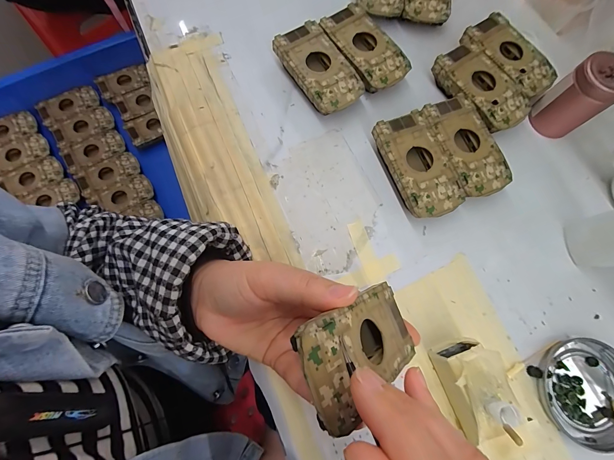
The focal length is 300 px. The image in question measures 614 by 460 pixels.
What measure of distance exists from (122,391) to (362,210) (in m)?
0.241

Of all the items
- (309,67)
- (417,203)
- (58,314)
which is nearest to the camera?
(58,314)

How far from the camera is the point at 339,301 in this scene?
0.156m

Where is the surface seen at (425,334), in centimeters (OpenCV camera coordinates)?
(9.9, 8.7, 24.7)

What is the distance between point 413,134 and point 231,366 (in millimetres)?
362

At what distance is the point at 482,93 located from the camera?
0.286 metres

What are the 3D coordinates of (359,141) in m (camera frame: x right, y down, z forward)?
(0.051, -0.087, 0.292)

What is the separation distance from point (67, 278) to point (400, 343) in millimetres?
218

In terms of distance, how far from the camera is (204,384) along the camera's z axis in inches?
12.91

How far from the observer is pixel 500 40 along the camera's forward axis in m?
0.305

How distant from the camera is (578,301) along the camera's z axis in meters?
0.261

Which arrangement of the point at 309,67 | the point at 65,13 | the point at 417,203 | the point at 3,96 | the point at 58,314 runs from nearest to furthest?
the point at 58,314 < the point at 417,203 < the point at 309,67 < the point at 3,96 < the point at 65,13

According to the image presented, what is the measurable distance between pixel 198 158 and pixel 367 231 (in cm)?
16.9

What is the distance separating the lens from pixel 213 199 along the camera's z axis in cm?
26.5

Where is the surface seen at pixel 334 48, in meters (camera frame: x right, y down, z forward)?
(0.027, -0.178, 0.292)

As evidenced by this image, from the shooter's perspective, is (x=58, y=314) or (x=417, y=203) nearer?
(x=58, y=314)

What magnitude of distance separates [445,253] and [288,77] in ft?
0.764

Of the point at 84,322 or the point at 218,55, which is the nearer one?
the point at 84,322

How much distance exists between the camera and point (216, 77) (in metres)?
0.304

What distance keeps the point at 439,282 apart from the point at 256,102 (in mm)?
245

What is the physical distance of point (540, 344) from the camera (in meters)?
0.249

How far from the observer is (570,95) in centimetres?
26.8

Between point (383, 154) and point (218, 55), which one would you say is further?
point (218, 55)
